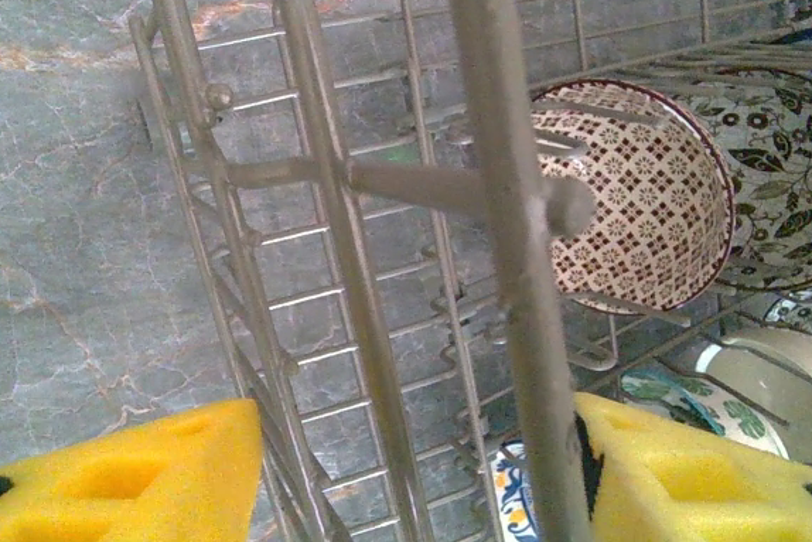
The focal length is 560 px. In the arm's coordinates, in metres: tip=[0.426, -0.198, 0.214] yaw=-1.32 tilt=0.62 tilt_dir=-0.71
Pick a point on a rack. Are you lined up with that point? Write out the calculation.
Rack: at (300, 198)
Going straight down, the gripper lands at: (201, 258)
Offset right in the image ~ 0.052 m
Offset up in the image ~ 0.024 m
Image right, in the arm's axes = (cos(yaw), sin(yaw)) = (cos(-1.32), sin(-1.32)) = (0.248, -0.969)
Image up, in the arm's axes = (-sin(yaw), cos(yaw)) = (0.969, 0.248)
Move = offset right * image right + offset up * image up = 0.052 * (0.248, -0.969) + 0.024 * (0.969, 0.248) = (0.036, -0.044) m
New position = tip + move = (0.426, -0.198) + (0.036, -0.044) = (0.462, -0.242) m
Length of the move = sqrt(0.036**2 + (-0.044)**2) = 0.057 m
Lined up (within 0.02 m)? 0.057 >= 0.02, so no
